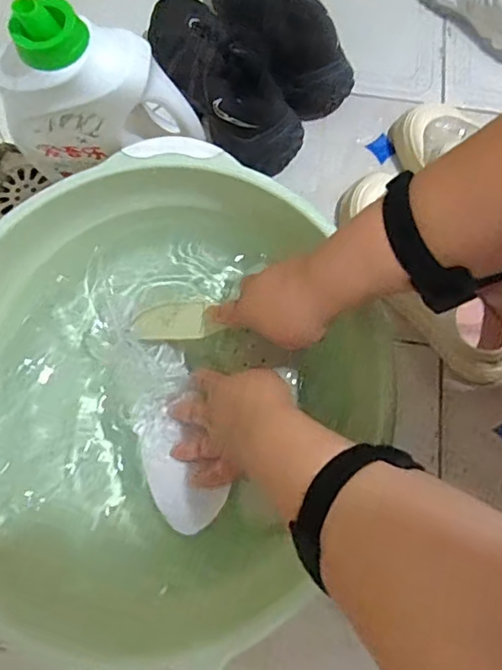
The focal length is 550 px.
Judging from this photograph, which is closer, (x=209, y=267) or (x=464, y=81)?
(x=209, y=267)

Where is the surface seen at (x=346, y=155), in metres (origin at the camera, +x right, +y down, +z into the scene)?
(0.119, -0.224, 0.637)

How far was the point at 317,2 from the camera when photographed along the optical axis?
1.813 feet

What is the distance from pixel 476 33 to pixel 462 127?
0.602 ft

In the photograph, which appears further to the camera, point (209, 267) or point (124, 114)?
point (209, 267)

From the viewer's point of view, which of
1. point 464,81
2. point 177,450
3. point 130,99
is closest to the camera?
point 130,99

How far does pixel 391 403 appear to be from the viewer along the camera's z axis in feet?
1.563

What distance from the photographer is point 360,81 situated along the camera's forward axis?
2.117ft

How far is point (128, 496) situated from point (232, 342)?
0.157 m

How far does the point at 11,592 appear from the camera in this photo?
445 millimetres

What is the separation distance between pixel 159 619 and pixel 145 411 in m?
0.164

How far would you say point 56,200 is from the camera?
47.6 centimetres

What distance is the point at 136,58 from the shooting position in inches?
16.08

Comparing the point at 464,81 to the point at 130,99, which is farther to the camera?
the point at 464,81

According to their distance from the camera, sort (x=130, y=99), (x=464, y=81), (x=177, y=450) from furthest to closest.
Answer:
(x=464, y=81) > (x=177, y=450) > (x=130, y=99)

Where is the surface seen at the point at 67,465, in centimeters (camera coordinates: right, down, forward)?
(-16.1, 10.3, 55.5)

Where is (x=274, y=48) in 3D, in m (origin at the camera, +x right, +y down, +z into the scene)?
(0.027, -0.322, 0.556)

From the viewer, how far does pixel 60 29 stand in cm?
37.4

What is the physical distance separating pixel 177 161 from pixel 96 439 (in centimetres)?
27.1

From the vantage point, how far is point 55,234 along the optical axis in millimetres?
501

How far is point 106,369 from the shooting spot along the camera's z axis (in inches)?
21.81

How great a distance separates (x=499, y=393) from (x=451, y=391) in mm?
50

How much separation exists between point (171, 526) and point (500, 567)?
316 millimetres
